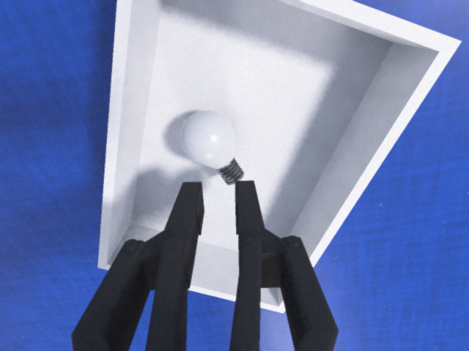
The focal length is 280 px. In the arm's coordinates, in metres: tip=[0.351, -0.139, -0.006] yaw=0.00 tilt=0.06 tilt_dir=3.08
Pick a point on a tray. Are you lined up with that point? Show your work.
Tray: at (279, 108)
Going straight down, the gripper lands at: (223, 174)
Error right in the image ≈ 0.034 m
Error up in the image ≈ 0.035 m
Image right, in the arm's axes = (cos(yaw), sin(yaw)) = (cos(0.00), sin(0.00)) = (1.000, 0.000)
Image up, in the arm's axes = (-sin(yaw), cos(yaw)) = (0.000, 1.000)
Move = error right · image right + error up · image up = 0.034 · (1.000, 0.000) + 0.035 · (0.000, 1.000) = (0.034, 0.035) m
Goal = tip + move = (0.351, -0.139) + (0.034, 0.035) = (0.385, -0.104) m
Distance to move = √(0.034² + 0.035²) = 0.049 m
Lined up (within 0.02 m)? 0.049 ≥ 0.02, so no
